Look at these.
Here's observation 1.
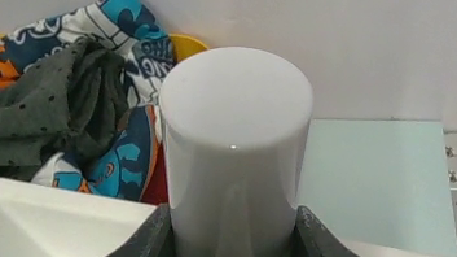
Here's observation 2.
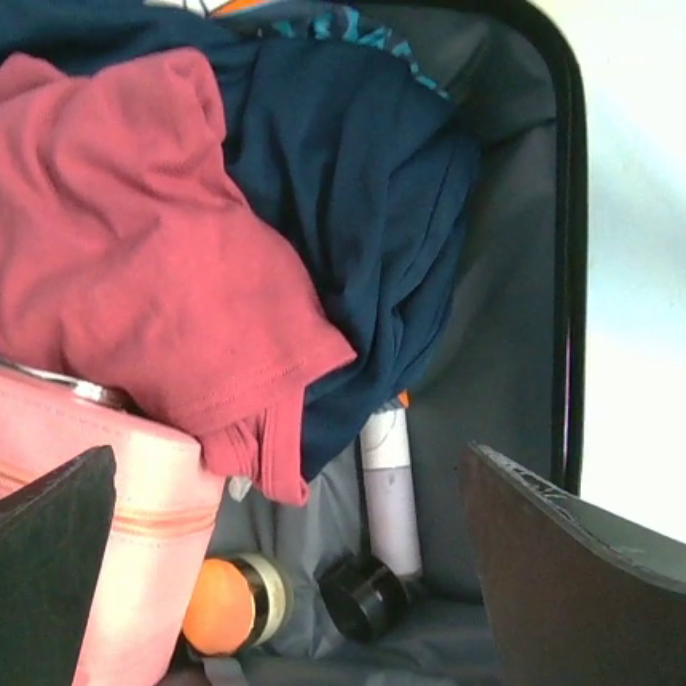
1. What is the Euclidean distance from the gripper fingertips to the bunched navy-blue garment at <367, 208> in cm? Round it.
19 cm.
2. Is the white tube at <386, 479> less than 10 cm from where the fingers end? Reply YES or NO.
NO.
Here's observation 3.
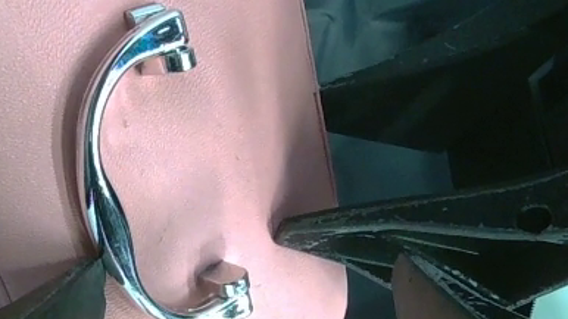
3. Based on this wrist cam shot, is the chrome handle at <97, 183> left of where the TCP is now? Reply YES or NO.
YES.
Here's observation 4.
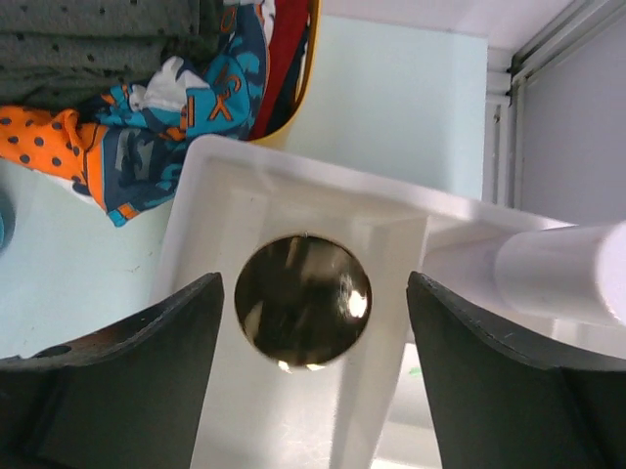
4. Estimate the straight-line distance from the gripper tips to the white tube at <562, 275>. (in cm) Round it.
8 cm.
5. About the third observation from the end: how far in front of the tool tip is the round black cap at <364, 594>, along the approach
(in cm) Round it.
6 cm.
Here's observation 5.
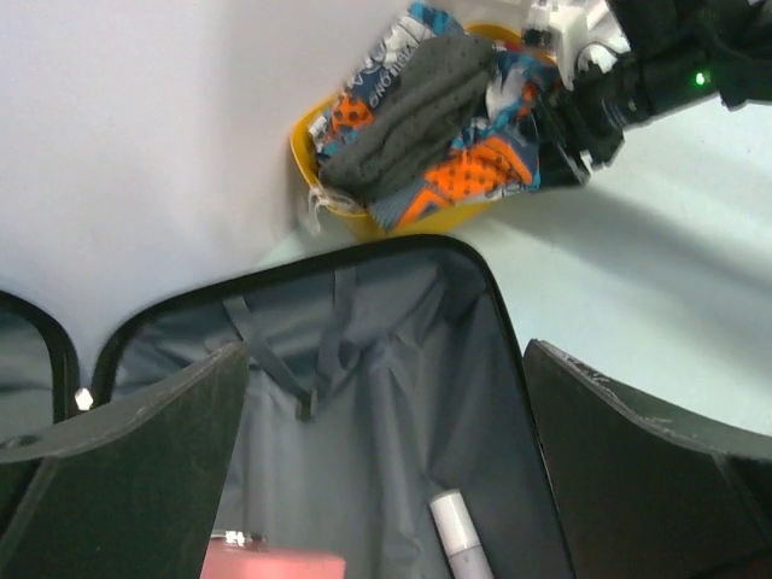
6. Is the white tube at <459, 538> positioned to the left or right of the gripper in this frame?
Right.
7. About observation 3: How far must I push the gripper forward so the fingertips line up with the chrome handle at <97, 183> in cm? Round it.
1 cm.
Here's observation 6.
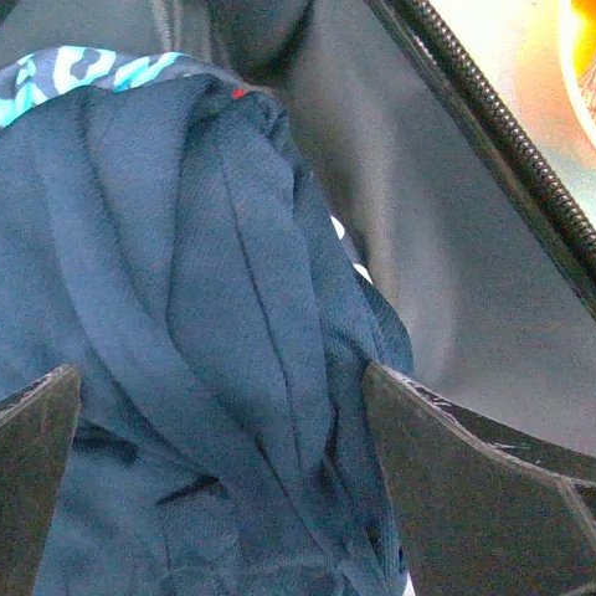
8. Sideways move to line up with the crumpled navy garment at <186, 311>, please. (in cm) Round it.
1 cm to the left.
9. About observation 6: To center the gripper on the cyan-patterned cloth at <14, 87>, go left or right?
Left.
